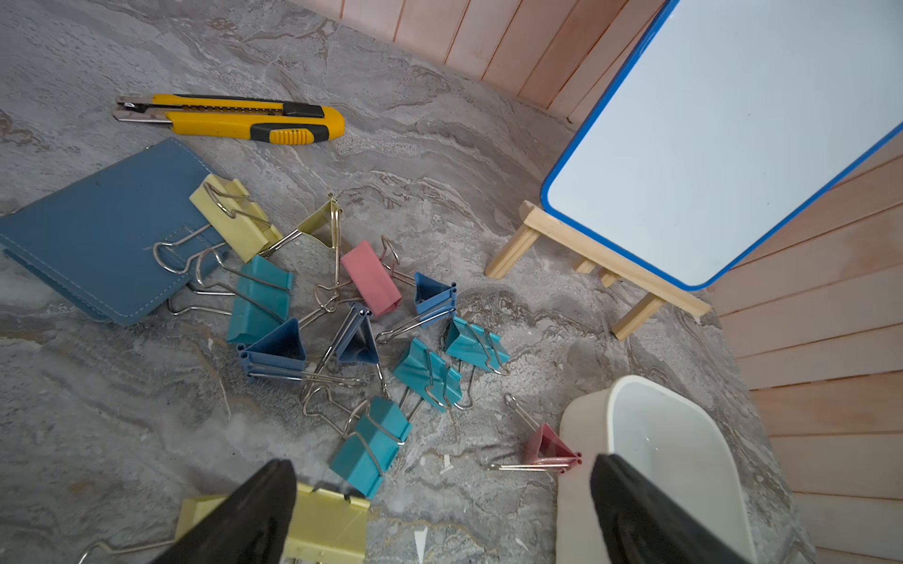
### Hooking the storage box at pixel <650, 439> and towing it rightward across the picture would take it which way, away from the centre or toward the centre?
away from the centre

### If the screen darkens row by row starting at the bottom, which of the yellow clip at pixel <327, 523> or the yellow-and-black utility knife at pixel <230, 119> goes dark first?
the yellow clip

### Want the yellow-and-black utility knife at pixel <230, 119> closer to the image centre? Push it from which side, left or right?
left

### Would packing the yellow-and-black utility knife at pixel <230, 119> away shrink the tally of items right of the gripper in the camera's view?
no

